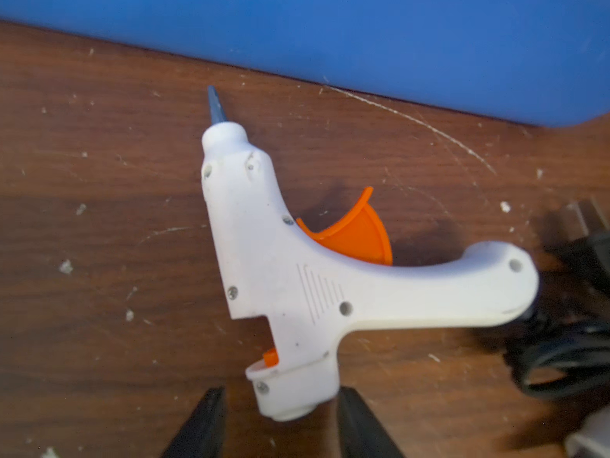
To avoid crossing, the arm entering from the image's right edge should take which object, the metal nozzle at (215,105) or the white glue gun? The white glue gun.
Would moving the metal nozzle leftward in the camera view bring it horizontally closer to the white glue gun? No.
